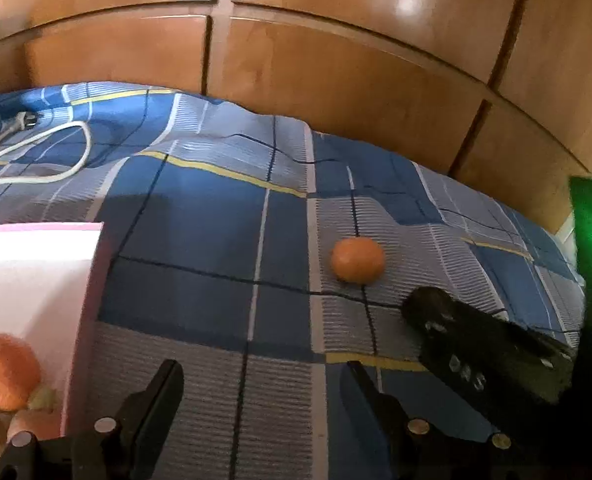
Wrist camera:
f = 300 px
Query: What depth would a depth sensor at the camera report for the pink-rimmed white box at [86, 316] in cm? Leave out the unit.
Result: 11.5
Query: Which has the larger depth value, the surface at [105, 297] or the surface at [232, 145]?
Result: surface at [232, 145]
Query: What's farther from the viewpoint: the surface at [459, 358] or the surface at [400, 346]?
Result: surface at [400, 346]
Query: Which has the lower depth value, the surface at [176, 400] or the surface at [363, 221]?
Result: surface at [176, 400]
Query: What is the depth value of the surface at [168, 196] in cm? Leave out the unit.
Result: 22.4
